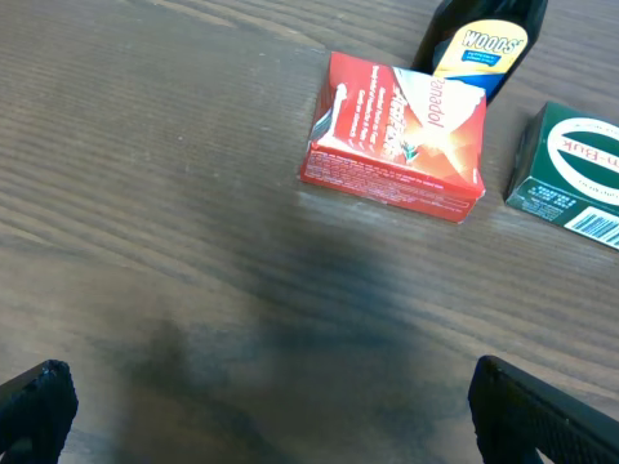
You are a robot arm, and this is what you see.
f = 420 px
For the red box located at x=395, y=141 and the dark green Zam-Buk box located at x=587, y=182, the object farther from the fingertips of the gripper is the dark green Zam-Buk box.
to get centred horizontally in the frame, the dark bottle needs to go left.
Vertical direction of the dark green Zam-Buk box located at x=587, y=182 from the dark bottle in the frame: down
